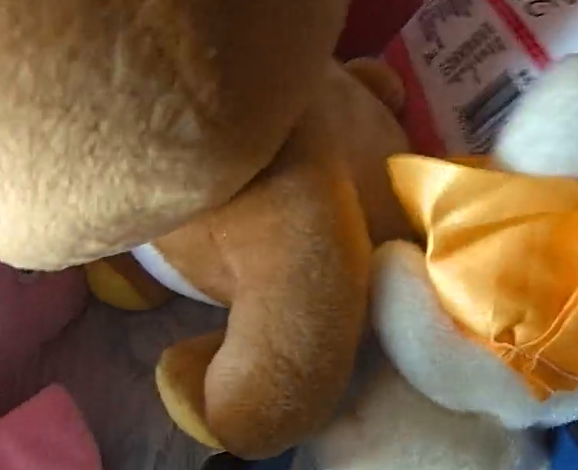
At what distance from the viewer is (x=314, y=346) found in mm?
82

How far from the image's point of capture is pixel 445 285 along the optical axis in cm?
7.9

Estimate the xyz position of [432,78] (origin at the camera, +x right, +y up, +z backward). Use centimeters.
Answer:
(4.5, 5.2, -14.4)

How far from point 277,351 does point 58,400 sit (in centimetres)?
7.9

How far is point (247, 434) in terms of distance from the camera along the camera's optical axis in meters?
0.08

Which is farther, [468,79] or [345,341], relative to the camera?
[468,79]

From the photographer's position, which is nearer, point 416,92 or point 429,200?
point 429,200

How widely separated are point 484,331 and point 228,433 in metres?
0.05

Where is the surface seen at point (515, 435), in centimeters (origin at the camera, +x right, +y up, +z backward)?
(4.4, -4.0, -8.0)

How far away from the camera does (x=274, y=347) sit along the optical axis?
8.2 cm

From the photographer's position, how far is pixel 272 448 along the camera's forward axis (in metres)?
0.08

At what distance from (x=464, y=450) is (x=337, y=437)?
2.6 centimetres

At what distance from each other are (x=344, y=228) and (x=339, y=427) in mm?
40

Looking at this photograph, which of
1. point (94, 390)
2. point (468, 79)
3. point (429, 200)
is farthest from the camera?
point (94, 390)

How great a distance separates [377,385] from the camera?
88 millimetres

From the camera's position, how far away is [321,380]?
0.268ft

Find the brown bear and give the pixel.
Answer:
[97, 23]

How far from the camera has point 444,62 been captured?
14.2 centimetres

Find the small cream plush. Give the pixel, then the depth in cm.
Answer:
(433, 460), 8.0 cm
